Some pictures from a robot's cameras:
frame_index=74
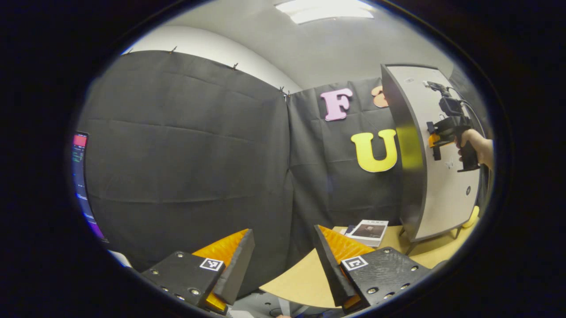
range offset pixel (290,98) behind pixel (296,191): 229 mm
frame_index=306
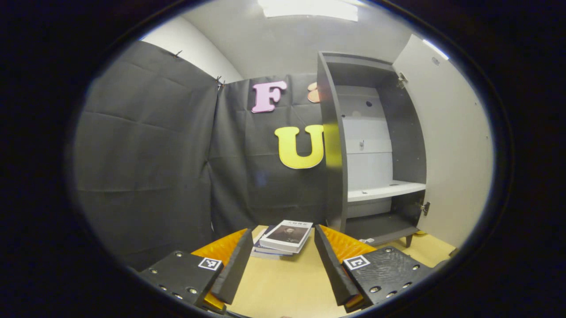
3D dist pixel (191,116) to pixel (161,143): 349 mm
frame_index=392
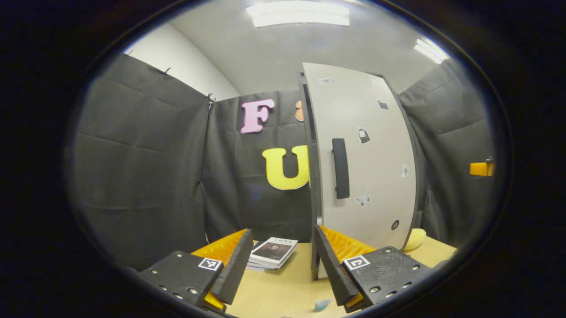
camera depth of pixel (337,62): 1681 mm
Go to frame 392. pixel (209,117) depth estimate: 1173 mm
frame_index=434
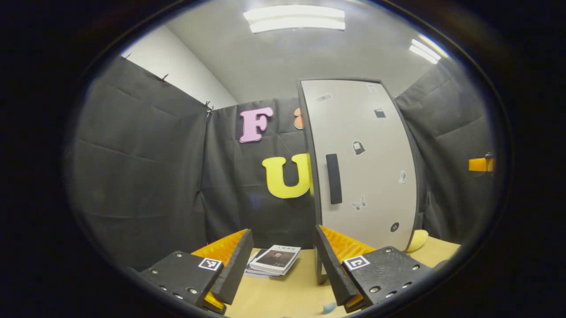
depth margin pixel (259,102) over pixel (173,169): 467 mm
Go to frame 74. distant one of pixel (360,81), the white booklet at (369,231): Pixel (360,81)
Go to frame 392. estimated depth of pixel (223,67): 1807 mm
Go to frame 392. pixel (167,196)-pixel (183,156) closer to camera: Pixel (167,196)
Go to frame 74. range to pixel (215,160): 698 mm
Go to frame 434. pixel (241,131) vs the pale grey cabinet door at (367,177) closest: The pale grey cabinet door at (367,177)
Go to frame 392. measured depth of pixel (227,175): 1020 mm
